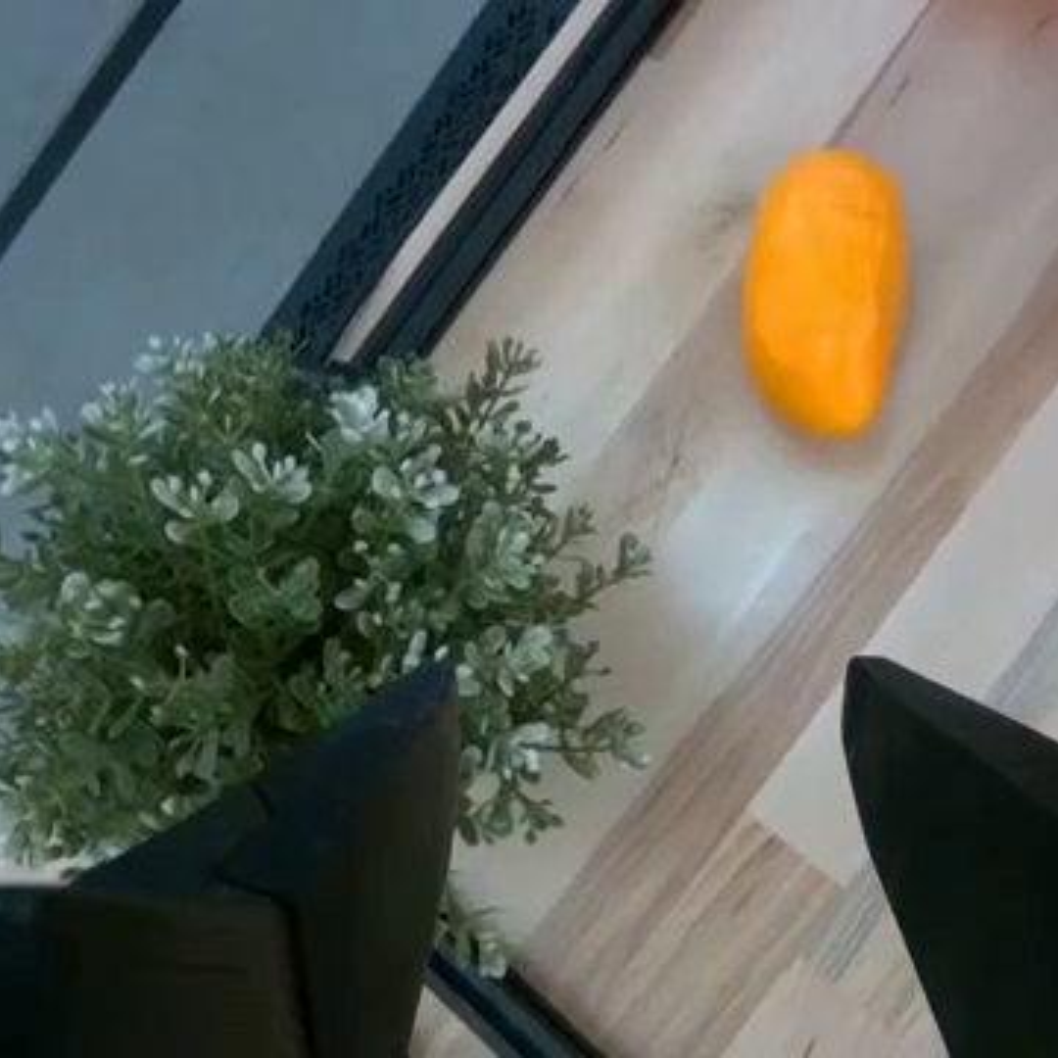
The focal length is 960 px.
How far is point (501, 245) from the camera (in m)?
0.431
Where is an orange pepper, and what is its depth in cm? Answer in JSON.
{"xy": [824, 283], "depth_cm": 33.9}
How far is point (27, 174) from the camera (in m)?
1.726
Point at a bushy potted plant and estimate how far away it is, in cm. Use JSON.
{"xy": [289, 533], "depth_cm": 22.1}
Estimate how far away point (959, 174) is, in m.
0.382
